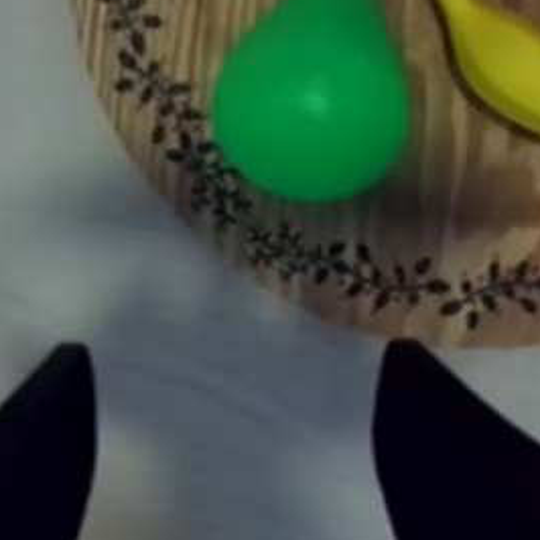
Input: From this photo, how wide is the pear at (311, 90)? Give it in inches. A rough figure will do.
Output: about 3 in
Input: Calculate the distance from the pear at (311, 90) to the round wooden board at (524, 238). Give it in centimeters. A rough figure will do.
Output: about 12 cm
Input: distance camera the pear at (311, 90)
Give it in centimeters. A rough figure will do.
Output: about 25 cm
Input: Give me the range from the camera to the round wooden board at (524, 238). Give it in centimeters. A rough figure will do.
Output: about 30 cm
